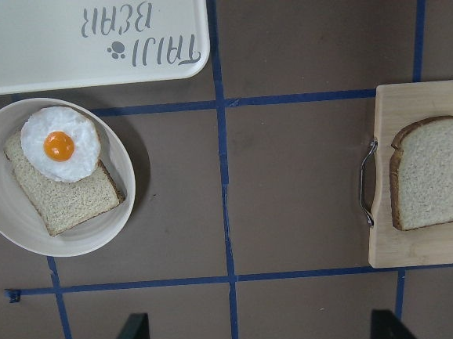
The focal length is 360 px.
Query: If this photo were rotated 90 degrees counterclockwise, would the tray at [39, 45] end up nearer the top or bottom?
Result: bottom
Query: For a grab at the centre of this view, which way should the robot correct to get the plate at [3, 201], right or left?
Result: left
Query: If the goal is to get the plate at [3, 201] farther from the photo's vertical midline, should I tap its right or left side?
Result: right
